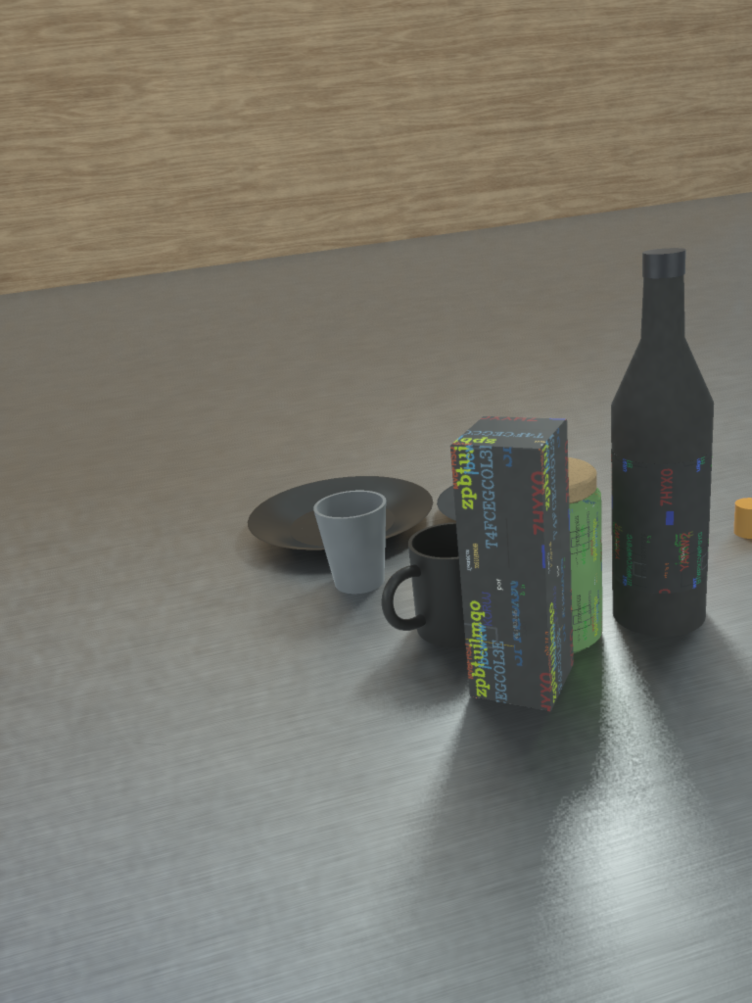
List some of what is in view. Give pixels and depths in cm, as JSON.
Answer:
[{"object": "plate", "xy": [299, 519], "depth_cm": 101.5}, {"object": "box", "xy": [515, 557], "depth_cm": 59.8}]

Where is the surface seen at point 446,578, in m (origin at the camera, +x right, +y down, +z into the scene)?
(0.057, 0.062, 0.706)

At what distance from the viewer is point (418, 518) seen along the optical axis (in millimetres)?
942

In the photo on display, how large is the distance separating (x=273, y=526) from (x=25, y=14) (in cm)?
327.9

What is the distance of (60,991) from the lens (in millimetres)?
459

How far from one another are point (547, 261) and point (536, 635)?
243.0cm

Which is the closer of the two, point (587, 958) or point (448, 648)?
point (587, 958)

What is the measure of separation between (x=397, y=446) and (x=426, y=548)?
0.491 metres

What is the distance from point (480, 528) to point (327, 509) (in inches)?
10.89

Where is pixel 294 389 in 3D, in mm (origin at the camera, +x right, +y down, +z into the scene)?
(-151, -207, 1611)

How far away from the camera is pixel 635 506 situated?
68.0 centimetres

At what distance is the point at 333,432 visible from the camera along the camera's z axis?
1334mm

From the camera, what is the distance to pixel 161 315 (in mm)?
2631

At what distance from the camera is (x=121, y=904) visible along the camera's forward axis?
1.672ft

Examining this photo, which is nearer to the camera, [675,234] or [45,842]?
[45,842]

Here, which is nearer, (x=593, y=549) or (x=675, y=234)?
(x=593, y=549)

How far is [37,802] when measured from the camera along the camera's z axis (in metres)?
0.602

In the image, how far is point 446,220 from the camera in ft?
13.220
